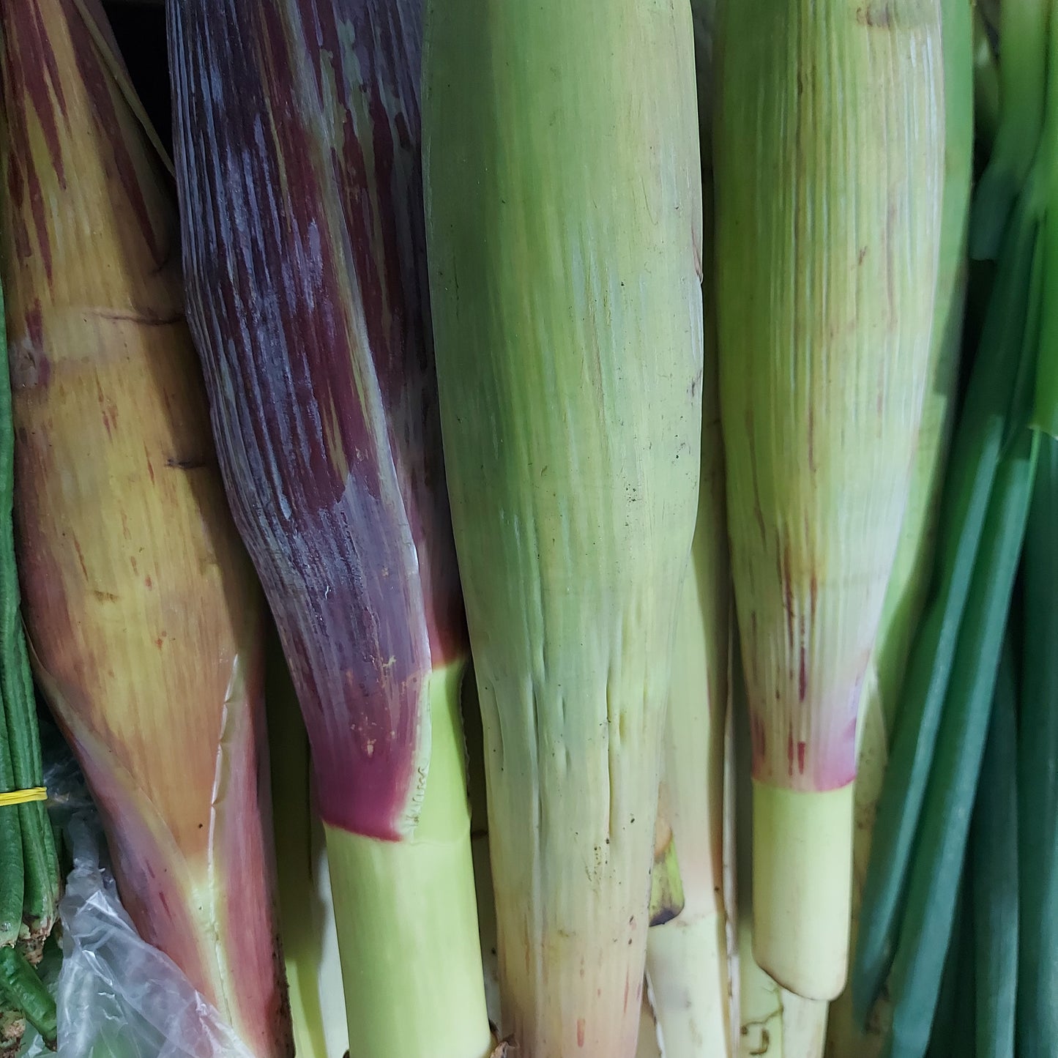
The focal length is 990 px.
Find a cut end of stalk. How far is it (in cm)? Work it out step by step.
Pixel: (802, 888)
Edges: (800, 793), (806, 998)
Apparent size = sqrt((806 - 800)^2 + (998 - 793)^2) = 205 px
Actual size ≈ 3.7 cm
Distance from the camera = focal length * actual size / apparent size = 990 * 3.7 / 205 = 17.9 cm
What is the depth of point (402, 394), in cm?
15.5
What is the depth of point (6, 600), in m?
0.153
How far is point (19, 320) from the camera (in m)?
0.155
